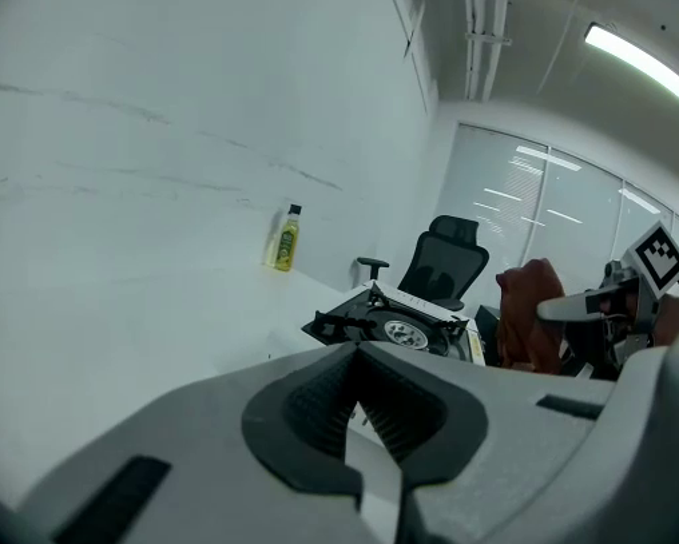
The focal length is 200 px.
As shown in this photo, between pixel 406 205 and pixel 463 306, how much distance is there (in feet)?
4.497

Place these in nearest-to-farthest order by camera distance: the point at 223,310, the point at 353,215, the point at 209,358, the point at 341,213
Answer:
the point at 209,358 < the point at 223,310 < the point at 341,213 < the point at 353,215

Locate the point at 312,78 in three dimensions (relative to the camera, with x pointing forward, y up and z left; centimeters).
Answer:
(45.7, 59.2, 9.5)

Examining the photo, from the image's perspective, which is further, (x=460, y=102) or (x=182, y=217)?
(x=460, y=102)

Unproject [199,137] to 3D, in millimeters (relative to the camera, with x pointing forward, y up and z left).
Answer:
(320, 270, 298)

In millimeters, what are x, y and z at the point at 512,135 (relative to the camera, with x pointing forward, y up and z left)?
(1538, 1523, -2002)

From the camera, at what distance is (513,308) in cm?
20.8

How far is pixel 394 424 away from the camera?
77mm

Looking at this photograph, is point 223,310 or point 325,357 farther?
point 223,310

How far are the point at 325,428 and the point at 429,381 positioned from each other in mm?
47

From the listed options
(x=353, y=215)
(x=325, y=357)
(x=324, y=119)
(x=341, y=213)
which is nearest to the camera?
(x=325, y=357)

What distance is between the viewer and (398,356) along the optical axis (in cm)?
9.1

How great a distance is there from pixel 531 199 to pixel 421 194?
1.310 meters

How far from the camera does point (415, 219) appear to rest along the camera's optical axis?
7.515 feet

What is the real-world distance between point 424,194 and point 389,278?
110.0 cm

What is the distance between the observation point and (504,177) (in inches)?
67.77

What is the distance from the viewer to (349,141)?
75.8 cm

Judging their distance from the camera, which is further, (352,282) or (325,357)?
(352,282)

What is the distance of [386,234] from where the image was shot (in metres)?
1.711

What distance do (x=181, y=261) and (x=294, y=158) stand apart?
1.418 feet

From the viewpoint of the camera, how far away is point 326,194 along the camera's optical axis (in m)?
0.783

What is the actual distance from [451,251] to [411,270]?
1.100 feet

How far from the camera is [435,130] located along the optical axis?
1927 mm
